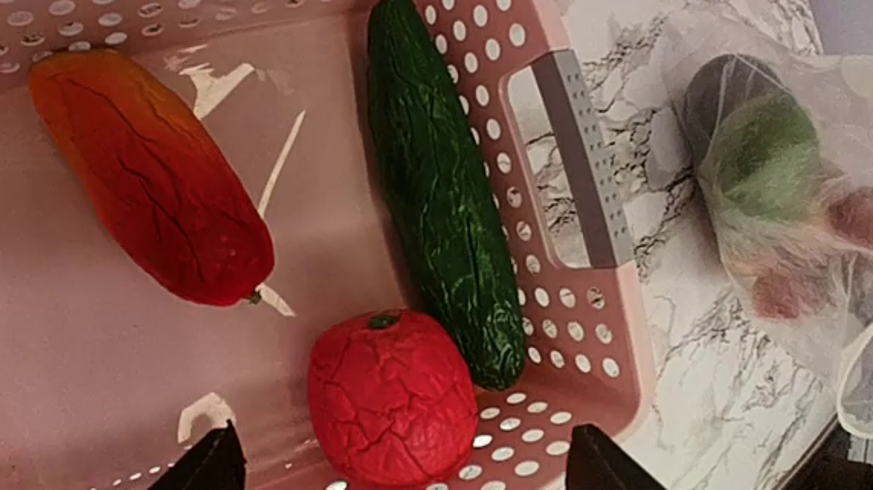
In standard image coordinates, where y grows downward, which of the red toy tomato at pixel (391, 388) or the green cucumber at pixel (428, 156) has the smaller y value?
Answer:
the green cucumber
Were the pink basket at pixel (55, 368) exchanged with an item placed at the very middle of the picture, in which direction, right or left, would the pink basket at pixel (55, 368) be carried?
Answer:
right
